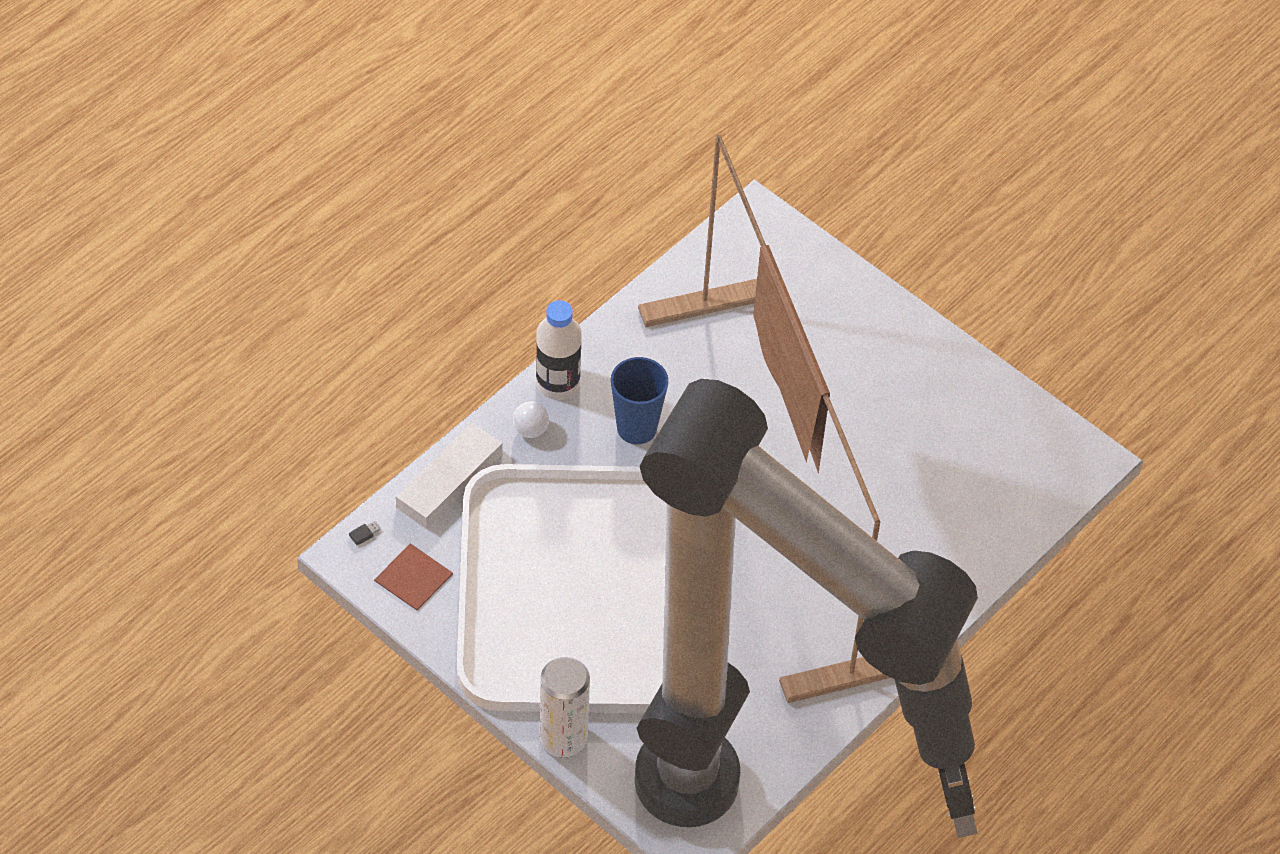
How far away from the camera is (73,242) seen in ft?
15.372

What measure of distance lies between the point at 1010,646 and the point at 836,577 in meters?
1.468

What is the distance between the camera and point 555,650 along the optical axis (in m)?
3.483

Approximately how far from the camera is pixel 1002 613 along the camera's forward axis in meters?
4.358

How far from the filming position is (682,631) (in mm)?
3086

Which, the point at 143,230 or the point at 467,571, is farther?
the point at 143,230

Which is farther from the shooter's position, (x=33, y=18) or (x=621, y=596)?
(x=33, y=18)

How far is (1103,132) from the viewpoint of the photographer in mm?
4882

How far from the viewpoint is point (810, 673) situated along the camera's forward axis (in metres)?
3.466

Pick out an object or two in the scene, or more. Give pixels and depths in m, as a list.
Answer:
- plug (364, 532): 3.560 m
- can (564, 706): 3.312 m

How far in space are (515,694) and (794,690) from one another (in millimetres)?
311

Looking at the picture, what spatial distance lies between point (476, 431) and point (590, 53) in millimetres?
1450

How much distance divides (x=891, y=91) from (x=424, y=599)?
170.4cm

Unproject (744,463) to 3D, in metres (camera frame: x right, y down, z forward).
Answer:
(0.096, 0.034, 2.862)

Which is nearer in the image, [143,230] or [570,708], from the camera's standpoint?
[570,708]

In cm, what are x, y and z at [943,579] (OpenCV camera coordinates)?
(28.8, 14.5, 294.1)

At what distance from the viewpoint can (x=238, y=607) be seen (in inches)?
170.15

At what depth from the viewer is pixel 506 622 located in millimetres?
3502
